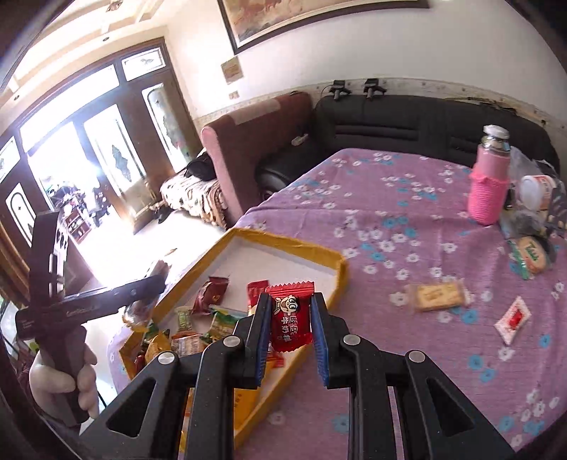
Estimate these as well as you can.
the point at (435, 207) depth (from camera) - 37.0cm
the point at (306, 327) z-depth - 10.7cm
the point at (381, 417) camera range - 3.9cm
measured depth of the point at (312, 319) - 10.2cm
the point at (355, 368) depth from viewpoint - 6.2cm
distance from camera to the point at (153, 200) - 269.5cm
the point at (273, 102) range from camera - 137.4cm
